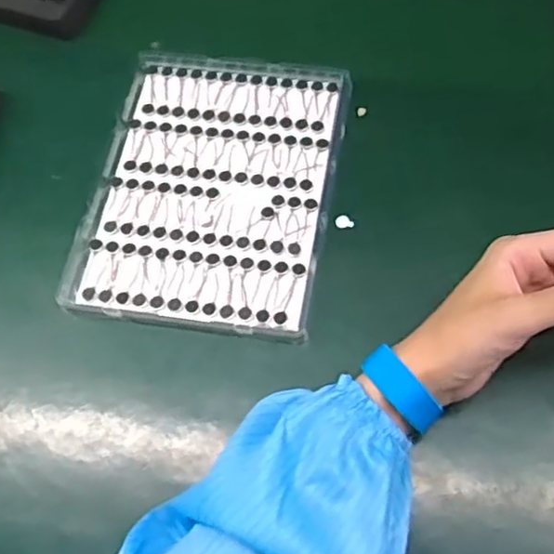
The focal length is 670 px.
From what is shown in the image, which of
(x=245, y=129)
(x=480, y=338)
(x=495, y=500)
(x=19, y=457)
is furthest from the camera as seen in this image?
(x=245, y=129)

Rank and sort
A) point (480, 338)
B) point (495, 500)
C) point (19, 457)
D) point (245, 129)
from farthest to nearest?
point (245, 129) → point (19, 457) → point (495, 500) → point (480, 338)

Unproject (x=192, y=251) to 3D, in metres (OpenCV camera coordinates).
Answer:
(-0.057, -0.018, 0.466)

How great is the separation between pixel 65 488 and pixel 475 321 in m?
0.265

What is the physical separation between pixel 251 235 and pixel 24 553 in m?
0.236

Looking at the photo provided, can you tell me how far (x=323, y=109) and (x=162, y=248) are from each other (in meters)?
0.159

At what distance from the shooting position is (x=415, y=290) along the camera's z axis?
0.432 metres

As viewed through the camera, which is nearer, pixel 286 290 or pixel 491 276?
pixel 491 276

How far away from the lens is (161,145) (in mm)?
501

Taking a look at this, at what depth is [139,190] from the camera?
0.489m

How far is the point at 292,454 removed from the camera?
341 mm

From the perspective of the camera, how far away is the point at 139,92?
20.45 inches

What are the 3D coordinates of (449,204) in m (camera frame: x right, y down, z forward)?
(0.122, -0.052, 0.460)

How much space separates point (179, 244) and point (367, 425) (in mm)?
193

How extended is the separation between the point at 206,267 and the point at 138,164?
0.100 metres

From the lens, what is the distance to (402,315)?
1.408ft

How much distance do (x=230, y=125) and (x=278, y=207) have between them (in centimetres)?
8.1

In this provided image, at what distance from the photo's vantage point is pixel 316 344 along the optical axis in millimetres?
432

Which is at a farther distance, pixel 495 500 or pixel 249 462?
pixel 495 500

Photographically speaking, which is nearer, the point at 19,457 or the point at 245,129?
the point at 19,457

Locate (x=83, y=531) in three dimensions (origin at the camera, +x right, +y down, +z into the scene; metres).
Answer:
(-0.113, 0.150, 0.410)

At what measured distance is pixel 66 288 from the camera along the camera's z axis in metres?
0.463

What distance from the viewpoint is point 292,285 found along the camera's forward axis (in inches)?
17.55
